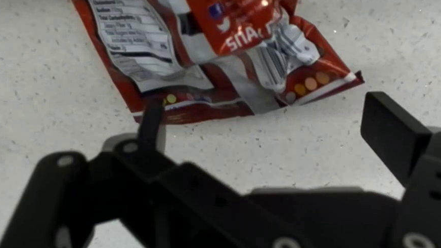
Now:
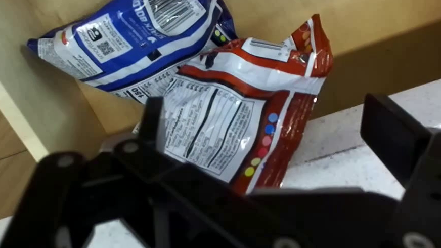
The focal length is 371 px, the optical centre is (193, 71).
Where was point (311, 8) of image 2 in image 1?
out of view
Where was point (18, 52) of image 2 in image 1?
out of view
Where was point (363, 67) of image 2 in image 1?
out of view
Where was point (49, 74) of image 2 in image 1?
out of view
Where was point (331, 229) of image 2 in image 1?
on the gripper
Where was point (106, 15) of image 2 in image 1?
out of view
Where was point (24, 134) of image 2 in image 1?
out of view
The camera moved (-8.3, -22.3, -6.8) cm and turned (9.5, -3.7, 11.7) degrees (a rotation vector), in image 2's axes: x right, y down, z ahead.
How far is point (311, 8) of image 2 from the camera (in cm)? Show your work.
Match in image 1: out of view, so can't triangulate
Depth by eye ≈ 31.2 cm
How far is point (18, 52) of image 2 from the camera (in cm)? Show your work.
Match in image 1: out of view, so can't triangulate
Depth by eye ≈ 28.2 cm
